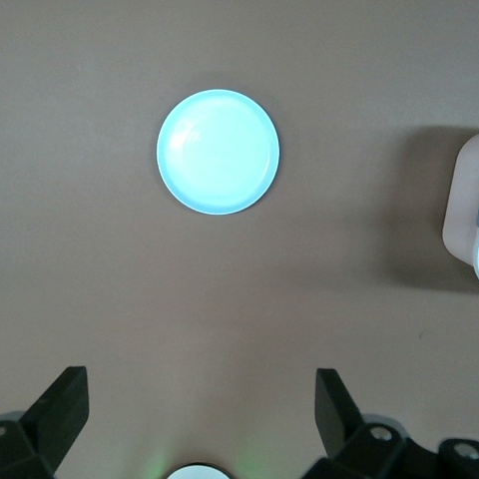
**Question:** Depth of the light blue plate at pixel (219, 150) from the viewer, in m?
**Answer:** Roughly 0.594 metres.

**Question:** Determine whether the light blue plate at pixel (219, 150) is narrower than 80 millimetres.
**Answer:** No

